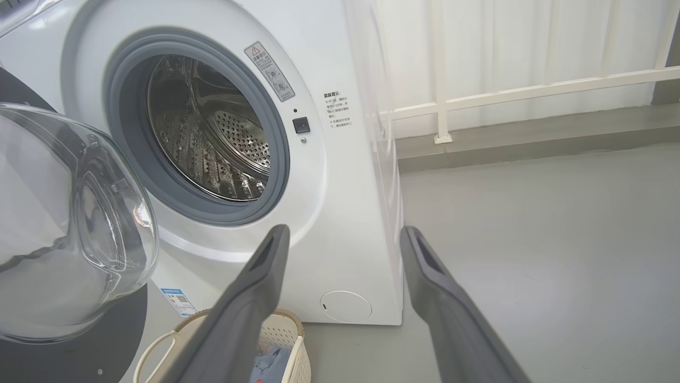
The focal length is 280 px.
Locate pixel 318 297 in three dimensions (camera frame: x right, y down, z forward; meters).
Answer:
(-0.044, 0.203, 0.539)

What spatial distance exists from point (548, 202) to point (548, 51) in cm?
55.4

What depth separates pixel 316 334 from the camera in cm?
59.0

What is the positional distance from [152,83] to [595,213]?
3.456ft

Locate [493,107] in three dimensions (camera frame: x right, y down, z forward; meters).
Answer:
(0.631, -0.350, 1.156)

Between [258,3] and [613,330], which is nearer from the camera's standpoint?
[258,3]

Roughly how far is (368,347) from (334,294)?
0.126 meters

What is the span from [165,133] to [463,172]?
95.5 centimetres

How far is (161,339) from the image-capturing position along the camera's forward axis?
48.9 cm

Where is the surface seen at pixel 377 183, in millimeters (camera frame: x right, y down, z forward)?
(52, -11, 392)

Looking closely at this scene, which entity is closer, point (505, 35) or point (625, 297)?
point (625, 297)

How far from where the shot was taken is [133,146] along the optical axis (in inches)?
18.29

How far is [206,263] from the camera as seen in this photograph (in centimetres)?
54.8

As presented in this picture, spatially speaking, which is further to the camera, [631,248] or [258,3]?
[631,248]

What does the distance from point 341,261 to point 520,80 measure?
1019 mm

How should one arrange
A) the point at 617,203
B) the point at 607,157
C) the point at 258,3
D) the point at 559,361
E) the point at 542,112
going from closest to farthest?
the point at 258,3 → the point at 559,361 → the point at 617,203 → the point at 607,157 → the point at 542,112

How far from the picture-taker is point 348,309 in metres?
0.542

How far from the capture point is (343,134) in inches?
14.16

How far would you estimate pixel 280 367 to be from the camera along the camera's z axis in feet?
1.547

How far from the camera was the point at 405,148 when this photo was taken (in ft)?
3.817

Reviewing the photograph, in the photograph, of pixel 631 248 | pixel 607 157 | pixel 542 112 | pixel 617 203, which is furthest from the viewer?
pixel 542 112

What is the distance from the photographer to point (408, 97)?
1.119 meters

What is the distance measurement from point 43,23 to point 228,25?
28.8 centimetres
